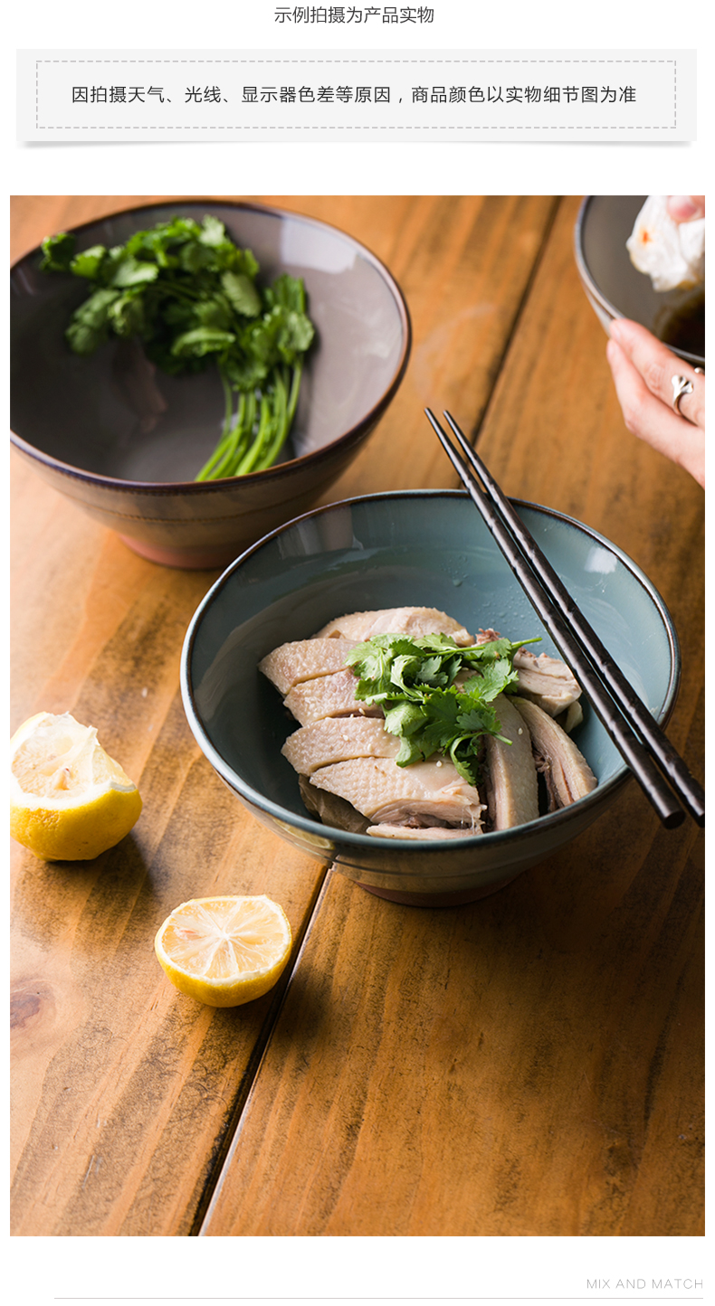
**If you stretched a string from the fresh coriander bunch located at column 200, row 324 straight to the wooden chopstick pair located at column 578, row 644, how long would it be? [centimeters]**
approximately 34.1cm

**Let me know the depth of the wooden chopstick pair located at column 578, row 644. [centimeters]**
approximately 51.1cm

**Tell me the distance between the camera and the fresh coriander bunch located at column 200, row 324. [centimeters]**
approximately 74.3cm

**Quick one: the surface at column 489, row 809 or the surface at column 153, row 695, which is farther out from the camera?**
the surface at column 153, row 695

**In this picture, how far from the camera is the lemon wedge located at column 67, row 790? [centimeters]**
approximately 54.9cm

